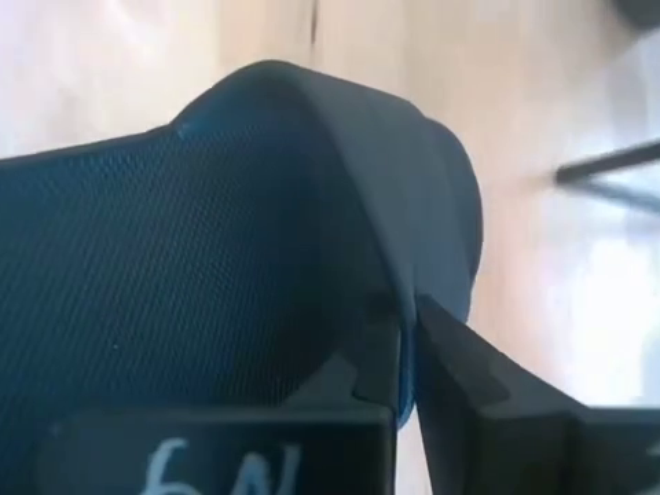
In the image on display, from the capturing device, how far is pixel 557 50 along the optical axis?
0.979 feet

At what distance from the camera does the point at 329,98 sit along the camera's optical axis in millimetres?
122

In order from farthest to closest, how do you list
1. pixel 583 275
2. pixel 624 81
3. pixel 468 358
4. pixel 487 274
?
pixel 624 81
pixel 583 275
pixel 487 274
pixel 468 358

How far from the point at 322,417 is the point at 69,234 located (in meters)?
0.110

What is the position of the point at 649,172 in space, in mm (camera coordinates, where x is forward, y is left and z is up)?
(332, -251, 59)

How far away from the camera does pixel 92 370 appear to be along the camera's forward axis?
4.44 inches

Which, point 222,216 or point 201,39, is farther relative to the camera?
point 201,39

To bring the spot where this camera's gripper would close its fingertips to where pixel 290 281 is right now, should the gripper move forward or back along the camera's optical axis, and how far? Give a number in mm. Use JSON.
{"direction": "forward", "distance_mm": 24}

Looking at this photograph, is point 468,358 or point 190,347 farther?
point 190,347

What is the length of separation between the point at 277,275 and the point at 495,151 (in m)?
0.179

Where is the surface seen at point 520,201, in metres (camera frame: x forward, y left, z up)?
(0.260, -0.114, 0.028)

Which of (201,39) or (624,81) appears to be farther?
(624,81)

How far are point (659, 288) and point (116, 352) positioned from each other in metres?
0.361

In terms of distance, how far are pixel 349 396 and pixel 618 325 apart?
29.9 cm

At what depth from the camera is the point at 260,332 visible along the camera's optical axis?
128 millimetres

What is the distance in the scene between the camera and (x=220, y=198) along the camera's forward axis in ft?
0.432

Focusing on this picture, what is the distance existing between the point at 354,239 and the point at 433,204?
0.096 ft

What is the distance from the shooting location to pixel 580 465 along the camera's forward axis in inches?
1.40

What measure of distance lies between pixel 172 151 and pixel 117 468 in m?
0.107

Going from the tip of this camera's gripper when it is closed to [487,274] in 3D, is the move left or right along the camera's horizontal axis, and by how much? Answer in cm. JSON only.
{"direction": "right", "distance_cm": 6.7}

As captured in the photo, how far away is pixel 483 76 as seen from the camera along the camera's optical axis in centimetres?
26.1

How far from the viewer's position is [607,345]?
0.919ft

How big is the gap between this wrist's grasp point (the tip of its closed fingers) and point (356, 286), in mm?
20

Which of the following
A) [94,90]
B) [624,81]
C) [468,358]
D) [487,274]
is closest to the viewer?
[468,358]

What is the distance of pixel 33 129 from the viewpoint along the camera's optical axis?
0.158m

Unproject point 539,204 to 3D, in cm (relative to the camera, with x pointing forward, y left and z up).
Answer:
(26.8, -12.9, 2.7)

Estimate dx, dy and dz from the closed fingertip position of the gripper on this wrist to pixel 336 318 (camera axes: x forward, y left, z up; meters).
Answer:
(0.021, 0.017, -0.002)
